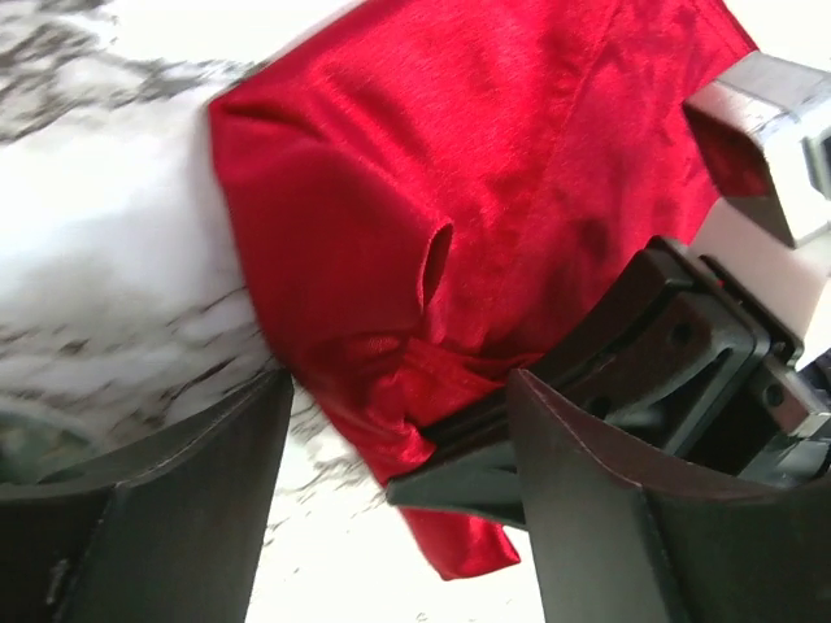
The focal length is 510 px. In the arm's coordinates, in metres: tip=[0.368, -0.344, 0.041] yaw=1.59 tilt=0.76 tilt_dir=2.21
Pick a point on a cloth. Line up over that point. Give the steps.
Cloth: pixel (448, 169)
Going straight down, the gripper lands at: (394, 379)
Offset right in the image ≈ 0.035 m
Offset up in the image ≈ 0.053 m
Image right, in the arm's axes = (cos(yaw), sin(yaw)) = (cos(1.59), sin(1.59)) = (-0.019, 1.000)
Image up, in the arm's axes = (-sin(yaw), cos(yaw)) = (-1.000, -0.019)
Move = offset right × image right + offset up × image up = 0.035 × (-0.019, 1.000) + 0.053 × (-1.000, -0.019) = (-0.054, 0.034) m
Target = tip + move = (0.368, -0.344) + (-0.054, 0.034) = (0.314, -0.310) m
Length of the move = √((-0.054)² + 0.034²) = 0.064 m
Already lined up (within 0.02 m)? 0.064 ≥ 0.02, so no
